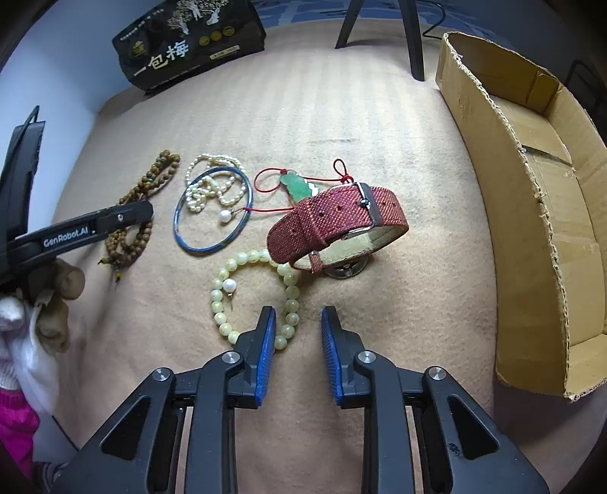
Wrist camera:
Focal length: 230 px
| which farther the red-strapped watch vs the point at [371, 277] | The point at [371, 277] |
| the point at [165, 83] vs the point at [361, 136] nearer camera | The point at [361, 136] |
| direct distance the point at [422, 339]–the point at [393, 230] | 6.2 cm |
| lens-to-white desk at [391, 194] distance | Can't see any white desk |
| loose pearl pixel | [228, 285] |
